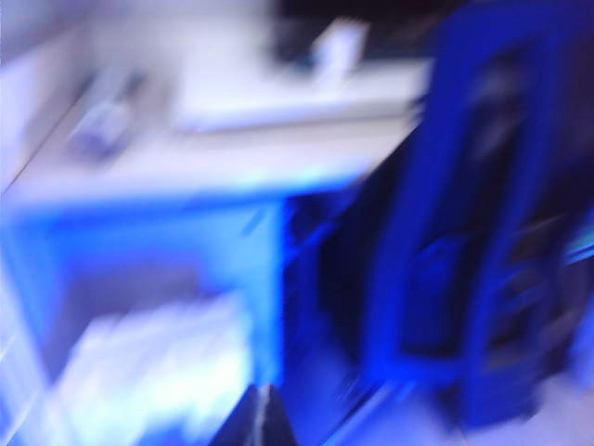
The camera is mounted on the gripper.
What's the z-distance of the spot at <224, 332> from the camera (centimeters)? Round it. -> ~79 cm
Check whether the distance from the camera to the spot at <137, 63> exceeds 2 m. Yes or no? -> No
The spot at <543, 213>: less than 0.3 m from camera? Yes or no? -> No
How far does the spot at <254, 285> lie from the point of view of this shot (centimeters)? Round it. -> ~95 cm
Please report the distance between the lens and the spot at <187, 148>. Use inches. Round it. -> ~31 in
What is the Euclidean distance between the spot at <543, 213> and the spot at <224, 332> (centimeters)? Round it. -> ~57 cm
